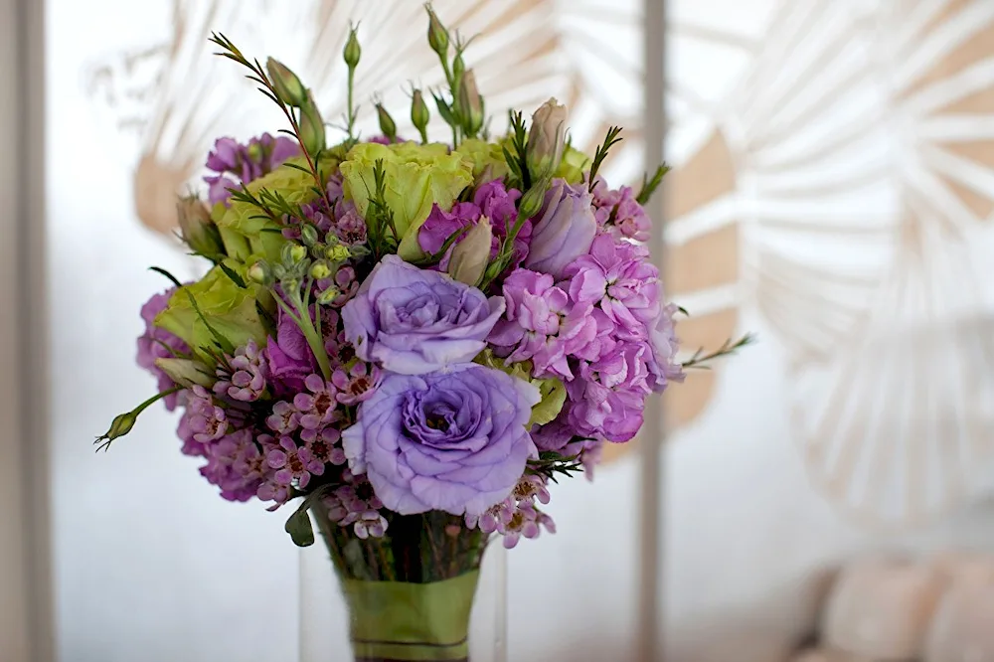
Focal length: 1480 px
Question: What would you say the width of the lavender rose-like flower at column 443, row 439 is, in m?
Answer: around 0.069 m

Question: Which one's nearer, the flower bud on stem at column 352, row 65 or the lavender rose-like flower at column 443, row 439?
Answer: the lavender rose-like flower

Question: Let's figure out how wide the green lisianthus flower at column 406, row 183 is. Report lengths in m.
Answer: around 0.051 m

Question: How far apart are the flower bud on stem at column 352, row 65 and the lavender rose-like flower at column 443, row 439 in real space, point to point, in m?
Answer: around 0.207 m

